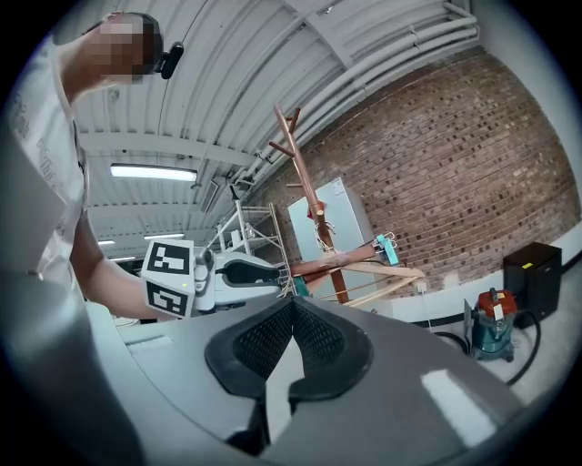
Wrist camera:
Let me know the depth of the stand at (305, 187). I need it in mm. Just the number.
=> 409
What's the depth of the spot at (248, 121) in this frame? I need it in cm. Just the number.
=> 151.2
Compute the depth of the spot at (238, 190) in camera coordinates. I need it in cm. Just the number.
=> 256.6
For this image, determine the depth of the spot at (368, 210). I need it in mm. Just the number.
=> 1287
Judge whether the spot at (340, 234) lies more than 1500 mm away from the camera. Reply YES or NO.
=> NO
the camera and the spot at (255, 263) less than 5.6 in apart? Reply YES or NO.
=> NO
